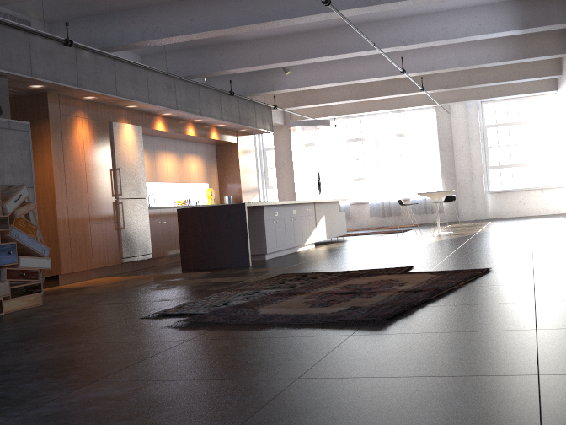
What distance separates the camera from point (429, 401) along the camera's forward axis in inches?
116

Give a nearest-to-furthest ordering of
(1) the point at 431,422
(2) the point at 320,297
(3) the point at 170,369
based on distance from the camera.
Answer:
(1) the point at 431,422 → (3) the point at 170,369 → (2) the point at 320,297

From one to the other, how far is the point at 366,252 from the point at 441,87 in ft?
24.9

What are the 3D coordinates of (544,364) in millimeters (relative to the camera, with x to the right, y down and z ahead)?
(1201, 698, 3382)

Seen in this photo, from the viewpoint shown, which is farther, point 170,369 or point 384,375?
point 170,369

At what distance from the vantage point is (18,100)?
35.2ft

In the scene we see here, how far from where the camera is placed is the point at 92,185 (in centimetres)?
1147

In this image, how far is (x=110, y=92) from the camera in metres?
11.2

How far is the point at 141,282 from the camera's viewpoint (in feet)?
33.1

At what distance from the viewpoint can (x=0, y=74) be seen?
9101mm

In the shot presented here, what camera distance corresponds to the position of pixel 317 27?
43.0 ft

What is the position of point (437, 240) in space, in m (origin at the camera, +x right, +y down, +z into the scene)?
(2.91, 0.53, 13.91)

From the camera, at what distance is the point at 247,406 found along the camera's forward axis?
123 inches

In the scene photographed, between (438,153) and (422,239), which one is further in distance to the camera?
(438,153)

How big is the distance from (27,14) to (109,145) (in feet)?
7.48

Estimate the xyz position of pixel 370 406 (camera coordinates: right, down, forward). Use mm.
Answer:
(348, 769, 2960)

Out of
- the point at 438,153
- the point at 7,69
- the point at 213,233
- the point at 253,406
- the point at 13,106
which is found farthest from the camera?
the point at 438,153

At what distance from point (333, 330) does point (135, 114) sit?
8893 millimetres

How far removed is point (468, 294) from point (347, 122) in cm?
1928

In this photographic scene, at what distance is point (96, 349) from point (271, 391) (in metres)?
1.95

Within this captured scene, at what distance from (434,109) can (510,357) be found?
2116cm

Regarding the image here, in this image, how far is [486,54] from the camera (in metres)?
15.1

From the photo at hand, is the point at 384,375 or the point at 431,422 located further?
the point at 384,375
